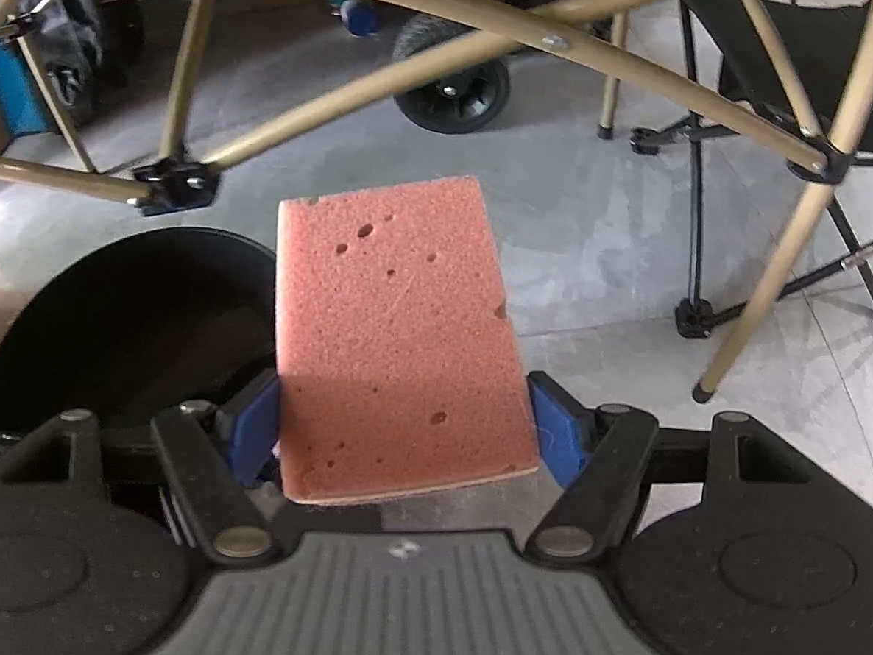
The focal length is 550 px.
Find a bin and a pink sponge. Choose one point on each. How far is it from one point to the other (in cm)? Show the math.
Bin: at (126, 310), depth ~ 33.9 cm
Pink sponge: at (394, 347), depth ~ 14.0 cm
Gap in the image plane ~ 19.0 cm
Depth gap = 33.9 - 14.0 = 19.9 cm
Total distance = sqrt(gap in the image plane**2 + depth gap**2) = sqrt(19.0**2 + 19.9**2) = 27.5 cm
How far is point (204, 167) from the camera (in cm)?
28.0
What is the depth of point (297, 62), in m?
0.990
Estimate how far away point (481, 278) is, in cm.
15.0
